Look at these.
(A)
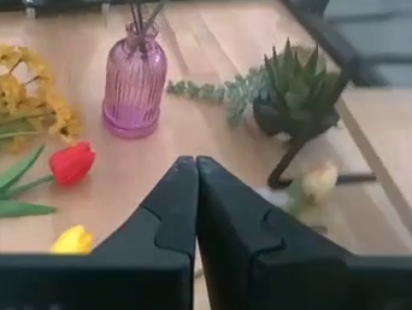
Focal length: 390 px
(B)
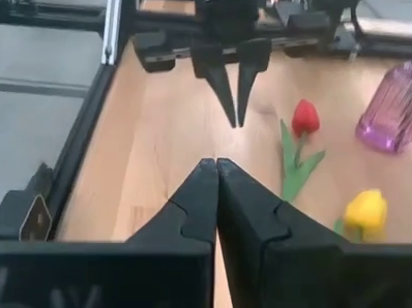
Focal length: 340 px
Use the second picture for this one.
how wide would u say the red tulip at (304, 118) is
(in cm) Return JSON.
{"value_cm": 3.2}

